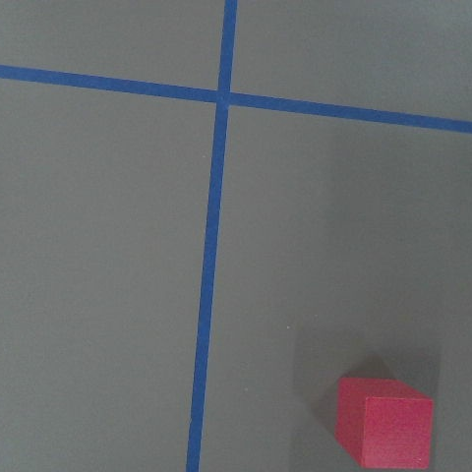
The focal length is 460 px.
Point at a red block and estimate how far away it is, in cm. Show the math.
Position in the image: (383, 415)
Opposite edges: (337, 420), (431, 427)
Size in pixels = √((431 − 337)² + (427 − 420)²) = 94 px
Physical size ≈ 6.8 cm
Depth = focal length × physical size ÷ size in pixels = 460 × 6.8 ÷ 94 = 33.3 cm
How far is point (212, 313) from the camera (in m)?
0.358
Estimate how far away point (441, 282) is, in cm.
37.7
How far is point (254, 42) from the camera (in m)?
0.363
